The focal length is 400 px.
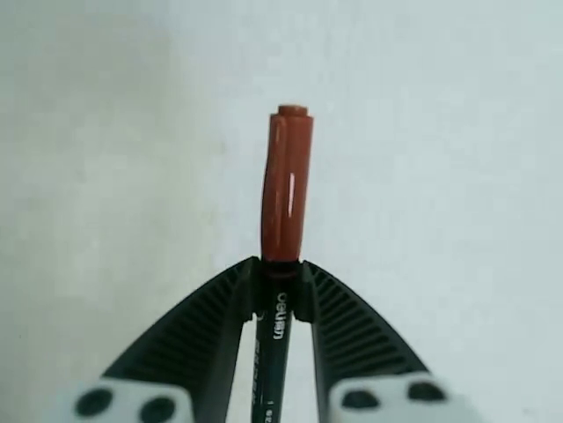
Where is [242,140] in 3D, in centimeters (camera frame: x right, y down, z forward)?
(-2.7, -4.0, 22.3)

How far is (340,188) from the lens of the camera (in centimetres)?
23.7

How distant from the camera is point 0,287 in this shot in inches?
8.94

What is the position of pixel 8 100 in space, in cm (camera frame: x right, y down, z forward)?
(-14.4, -5.7, 20.2)

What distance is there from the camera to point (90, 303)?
236mm

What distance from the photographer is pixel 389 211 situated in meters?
0.243

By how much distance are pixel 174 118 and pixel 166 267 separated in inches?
3.42

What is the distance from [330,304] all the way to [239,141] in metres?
0.137

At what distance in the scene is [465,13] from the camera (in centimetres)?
21.8

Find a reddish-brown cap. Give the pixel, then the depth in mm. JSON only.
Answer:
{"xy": [286, 185], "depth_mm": 110}

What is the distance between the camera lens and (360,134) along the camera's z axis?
230mm

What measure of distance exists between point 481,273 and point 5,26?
0.301m

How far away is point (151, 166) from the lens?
0.221 meters

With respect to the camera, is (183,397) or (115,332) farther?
(115,332)

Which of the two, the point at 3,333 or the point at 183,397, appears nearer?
the point at 183,397

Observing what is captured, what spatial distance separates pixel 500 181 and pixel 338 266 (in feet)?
0.372

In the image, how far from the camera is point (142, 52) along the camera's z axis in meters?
0.203

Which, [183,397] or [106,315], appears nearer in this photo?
[183,397]
